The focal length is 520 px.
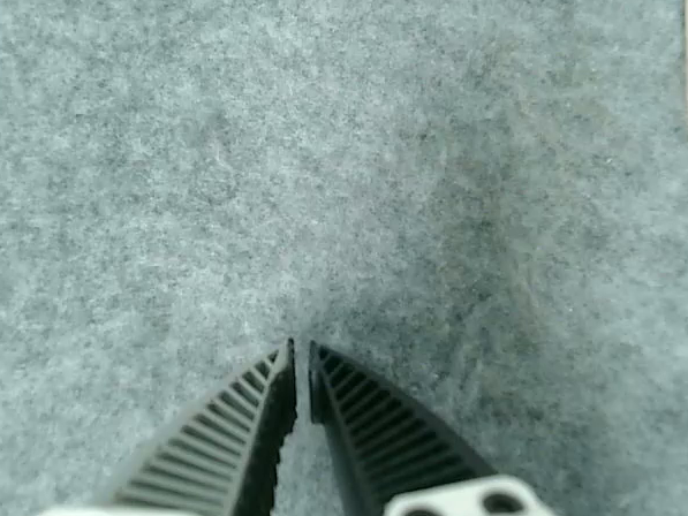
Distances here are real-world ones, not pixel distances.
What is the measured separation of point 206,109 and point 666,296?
15.2cm

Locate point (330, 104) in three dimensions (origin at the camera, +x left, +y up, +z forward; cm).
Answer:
(0.4, 4.8, 16.1)

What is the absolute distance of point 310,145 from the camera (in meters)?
0.160

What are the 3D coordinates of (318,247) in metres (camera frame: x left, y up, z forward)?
(0.008, 0.003, 0.158)

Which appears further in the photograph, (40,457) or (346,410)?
(40,457)

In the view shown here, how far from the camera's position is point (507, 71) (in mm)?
165

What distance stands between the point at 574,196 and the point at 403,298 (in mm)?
62

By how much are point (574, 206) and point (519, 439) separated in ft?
0.238

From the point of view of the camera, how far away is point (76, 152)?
156 millimetres

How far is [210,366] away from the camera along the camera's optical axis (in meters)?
0.154

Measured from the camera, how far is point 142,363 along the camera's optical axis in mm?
153

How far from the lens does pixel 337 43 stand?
0.163m

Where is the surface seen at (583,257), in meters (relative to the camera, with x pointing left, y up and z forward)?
(-0.074, 0.000, 0.162)

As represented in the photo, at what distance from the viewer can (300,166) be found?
0.159m

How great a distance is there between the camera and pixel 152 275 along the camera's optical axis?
0.156 metres

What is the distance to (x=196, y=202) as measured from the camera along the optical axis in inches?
6.17

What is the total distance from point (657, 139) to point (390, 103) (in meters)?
0.085

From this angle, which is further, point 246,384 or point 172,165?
point 172,165

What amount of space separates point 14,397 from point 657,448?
0.190m

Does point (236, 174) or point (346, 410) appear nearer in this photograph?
point (346, 410)

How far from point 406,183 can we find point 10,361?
12.7cm
